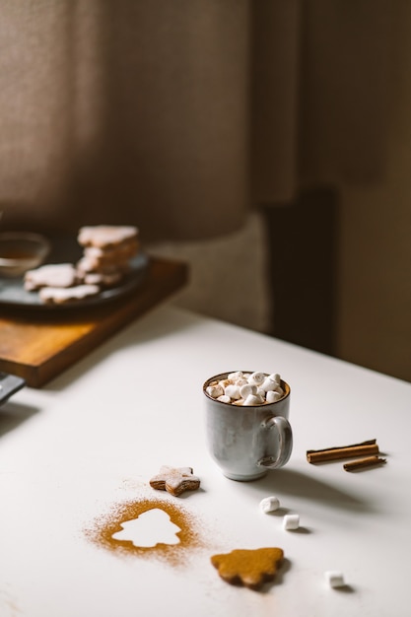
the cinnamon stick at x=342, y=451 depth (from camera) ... 1.25 metres.
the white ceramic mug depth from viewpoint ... 1.18 metres.
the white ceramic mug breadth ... 0.09 metres.
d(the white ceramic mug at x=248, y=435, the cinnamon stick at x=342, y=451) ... 0.12 metres.
